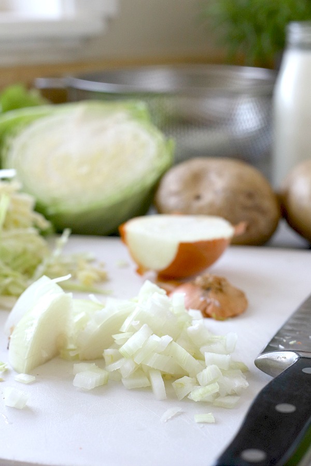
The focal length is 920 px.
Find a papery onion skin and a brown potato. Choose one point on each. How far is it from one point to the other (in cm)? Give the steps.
Papery onion skin: at (212, 297), depth ≈ 57.4 cm
Brown potato: at (222, 195), depth ≈ 70.0 cm
Gap in the image plane ≈ 7.0 cm
Depth gap = 70.0 - 57.4 = 12.6 cm
Total distance = sqrt(gap in the image plane^2 + depth gap^2) = sqrt(7.0^2 + 12.6^2) = 14.4 cm
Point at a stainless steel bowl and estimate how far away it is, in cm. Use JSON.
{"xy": [191, 104], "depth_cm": 80.5}
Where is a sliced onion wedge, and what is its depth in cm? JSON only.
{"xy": [176, 243], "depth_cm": 61.7}
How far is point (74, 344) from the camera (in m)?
0.52
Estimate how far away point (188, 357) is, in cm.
49.7
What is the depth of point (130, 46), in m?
1.10
